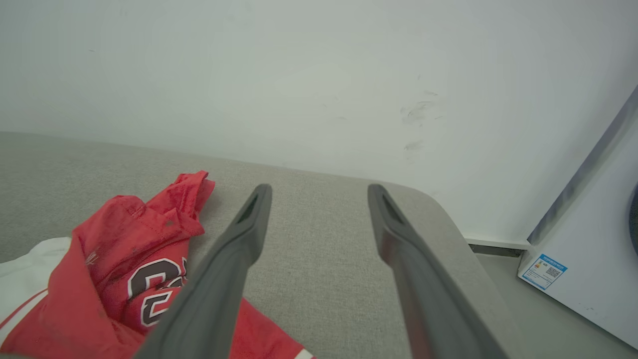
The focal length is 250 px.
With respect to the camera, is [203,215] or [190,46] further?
[190,46]

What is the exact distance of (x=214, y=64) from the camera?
0.593 metres

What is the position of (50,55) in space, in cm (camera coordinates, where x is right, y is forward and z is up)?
(-70.2, 59.1, 31.9)

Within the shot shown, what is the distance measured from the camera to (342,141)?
67.9 centimetres

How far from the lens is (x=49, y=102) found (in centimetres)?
65.5

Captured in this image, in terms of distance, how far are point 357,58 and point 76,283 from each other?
606mm

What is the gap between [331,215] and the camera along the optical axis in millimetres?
389

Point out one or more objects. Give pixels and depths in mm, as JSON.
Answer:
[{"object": "white appliance", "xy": [588, 234], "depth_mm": 615}, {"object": "garment", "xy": [124, 249], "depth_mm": 223}]

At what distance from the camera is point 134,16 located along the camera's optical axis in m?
0.546

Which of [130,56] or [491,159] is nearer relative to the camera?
[130,56]

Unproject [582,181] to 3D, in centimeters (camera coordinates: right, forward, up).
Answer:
(77.3, 67.4, -1.3)

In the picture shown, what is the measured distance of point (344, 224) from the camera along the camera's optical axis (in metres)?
0.375

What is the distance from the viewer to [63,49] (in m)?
0.583

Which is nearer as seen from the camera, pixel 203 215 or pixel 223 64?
pixel 203 215

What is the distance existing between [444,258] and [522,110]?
1.716 ft

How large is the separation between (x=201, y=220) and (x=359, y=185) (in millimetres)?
296

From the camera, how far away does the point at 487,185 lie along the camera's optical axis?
729mm

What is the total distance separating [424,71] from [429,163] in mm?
254
